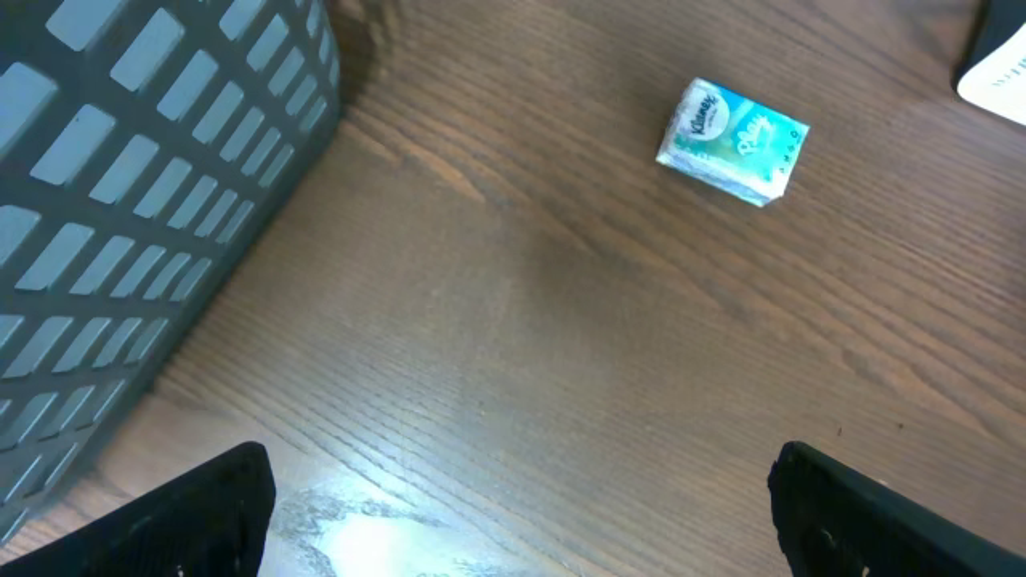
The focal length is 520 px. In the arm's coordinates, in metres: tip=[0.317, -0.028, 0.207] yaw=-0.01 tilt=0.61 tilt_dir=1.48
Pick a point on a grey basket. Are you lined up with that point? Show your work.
Grey basket: pixel (169, 96)
Spot straight below the gripper: (494, 402)
Error right in the image: about -0.115 m
Error up in the image: about 0.111 m
Image right, in the arm's axes = (cos(yaw), sin(yaw)) = (cos(-0.01), sin(-0.01)) = (1.000, -0.010)
Image up, in the arm's axes = (-sin(yaw), cos(yaw)) = (0.010, 1.000)
Move = error right * image right + error up * image up = -0.115 * (1.000, -0.010) + 0.111 * (0.010, 1.000) = (-0.114, 0.112) m
Target = tip + move = (0.317, -0.028) + (-0.114, 0.112) = (0.203, 0.084) m
Length of the move = sqrt((-0.114)^2 + 0.112^2) = 0.160 m
Lined up (within 0.02 m)? 0.160 >= 0.02, so no
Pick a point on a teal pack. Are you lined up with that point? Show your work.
Teal pack: pixel (731, 143)
Spot straight below the gripper: (494, 402)
Error right in the image: about 0.137 m
Error up in the image: about 0.152 m
Image right, in the arm's axes = (cos(yaw), sin(yaw)) = (cos(-0.01), sin(-0.01)) = (1.000, -0.010)
Image up, in the arm's axes = (-sin(yaw), cos(yaw)) = (0.010, 1.000)
Move = error right * image right + error up * image up = 0.137 * (1.000, -0.010) + 0.152 * (0.010, 1.000) = (0.139, 0.151) m
Target = tip + move = (0.317, -0.028) + (0.139, 0.151) = (0.456, 0.123) m
Length of the move = sqrt(0.139^2 + 0.151^2) = 0.205 m
Lined up (within 0.02 m)? 0.205 >= 0.02, so no
